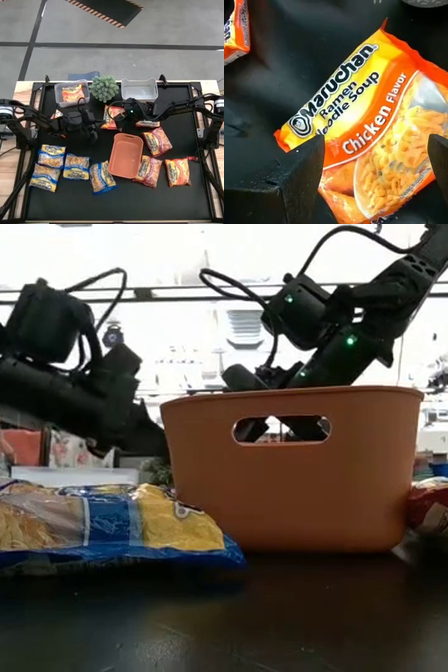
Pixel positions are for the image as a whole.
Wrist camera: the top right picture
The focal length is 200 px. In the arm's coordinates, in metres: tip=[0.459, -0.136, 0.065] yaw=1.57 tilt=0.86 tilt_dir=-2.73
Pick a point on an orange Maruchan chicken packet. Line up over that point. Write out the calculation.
Orange Maruchan chicken packet: pixel (394, 118)
Spot straight below the gripper: (397, 155)
Offset right in the image ≈ 0.001 m
Offset up in the image ≈ 0.024 m
Image right, in the arm's axes = (cos(yaw), sin(yaw)) = (cos(1.57), sin(1.57)) = (0.001, 1.000)
Image up, in the arm's axes = (-sin(yaw), cos(yaw)) = (-1.000, 0.001)
Move = offset right * image right + offset up * image up = 0.001 * (0.001, 1.000) + 0.024 * (-1.000, 0.001) = (-0.024, 0.001) m
New position = tip + move = (0.459, -0.136) + (-0.024, 0.001) = (0.435, -0.135) m
Length of the move = sqrt((-0.024)^2 + 0.001^2) = 0.024 m
Already lined up (within 0.02 m)? 0.024 >= 0.02, so no
